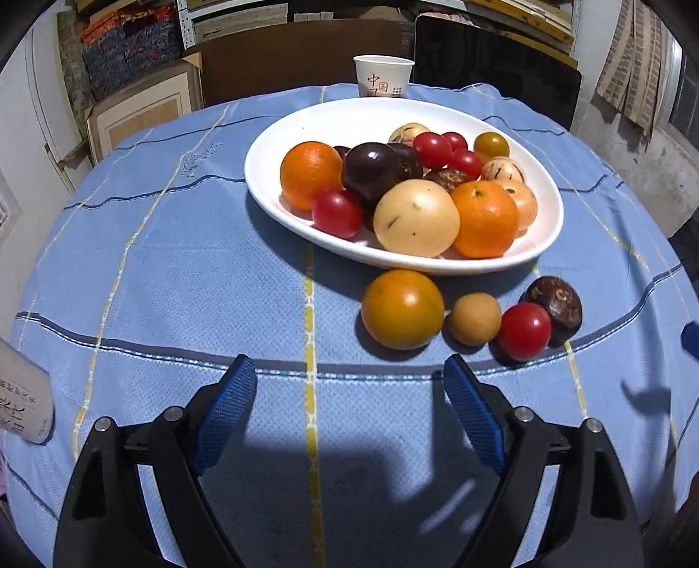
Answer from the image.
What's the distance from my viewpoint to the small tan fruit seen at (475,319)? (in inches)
4.7
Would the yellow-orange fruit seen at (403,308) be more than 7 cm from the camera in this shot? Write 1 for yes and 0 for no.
1
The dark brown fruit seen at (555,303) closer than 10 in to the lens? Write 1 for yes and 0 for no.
1
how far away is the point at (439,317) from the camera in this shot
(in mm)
116
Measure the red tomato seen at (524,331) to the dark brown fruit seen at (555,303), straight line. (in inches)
1.5
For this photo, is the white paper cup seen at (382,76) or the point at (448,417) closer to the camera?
point at (448,417)
